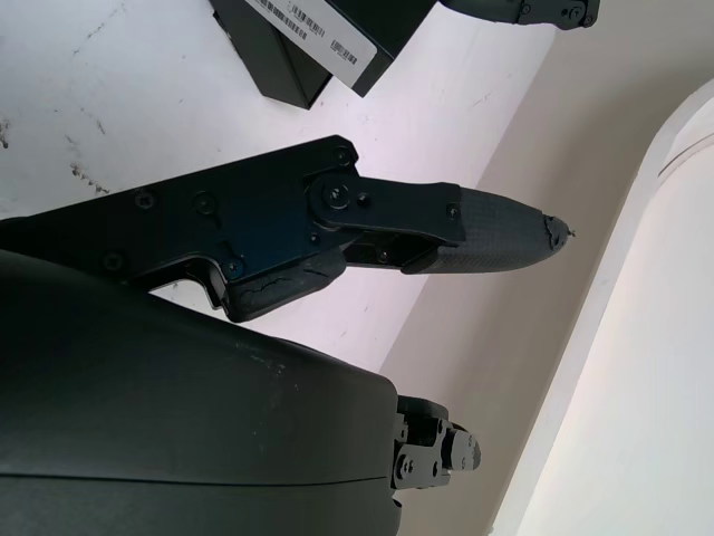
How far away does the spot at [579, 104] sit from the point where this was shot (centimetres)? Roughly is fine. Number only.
107
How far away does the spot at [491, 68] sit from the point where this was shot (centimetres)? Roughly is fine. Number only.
63
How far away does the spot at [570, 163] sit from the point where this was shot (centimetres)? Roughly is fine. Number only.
109
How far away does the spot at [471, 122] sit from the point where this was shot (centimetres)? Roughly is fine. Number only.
65
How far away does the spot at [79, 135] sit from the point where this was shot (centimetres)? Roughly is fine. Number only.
19
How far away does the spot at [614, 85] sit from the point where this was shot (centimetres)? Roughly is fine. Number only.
105
